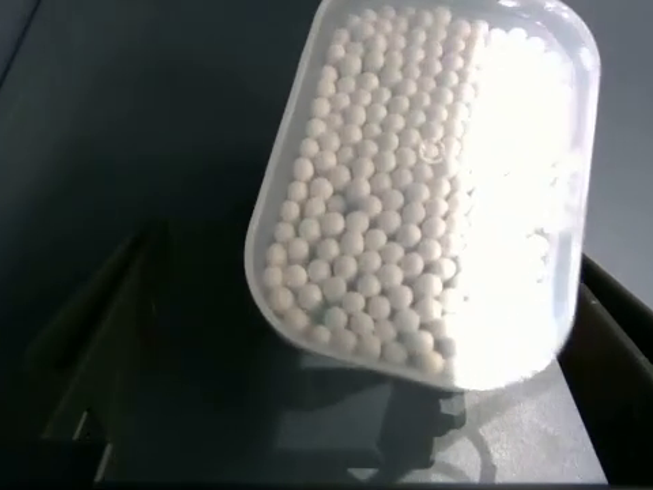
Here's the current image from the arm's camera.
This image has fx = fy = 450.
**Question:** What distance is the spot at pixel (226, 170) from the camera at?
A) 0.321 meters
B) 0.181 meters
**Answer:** B) 0.181 meters

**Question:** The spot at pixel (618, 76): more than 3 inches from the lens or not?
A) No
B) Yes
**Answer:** B) Yes

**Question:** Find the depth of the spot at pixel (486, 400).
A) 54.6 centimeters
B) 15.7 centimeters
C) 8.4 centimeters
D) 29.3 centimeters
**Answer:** B) 15.7 centimeters

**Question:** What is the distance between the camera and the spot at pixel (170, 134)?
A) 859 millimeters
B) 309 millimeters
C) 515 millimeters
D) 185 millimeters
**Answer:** D) 185 millimeters

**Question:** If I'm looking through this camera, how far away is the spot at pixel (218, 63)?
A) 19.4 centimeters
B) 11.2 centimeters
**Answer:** A) 19.4 centimeters

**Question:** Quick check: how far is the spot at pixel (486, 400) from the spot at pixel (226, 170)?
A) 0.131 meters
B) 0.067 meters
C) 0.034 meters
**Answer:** A) 0.131 meters

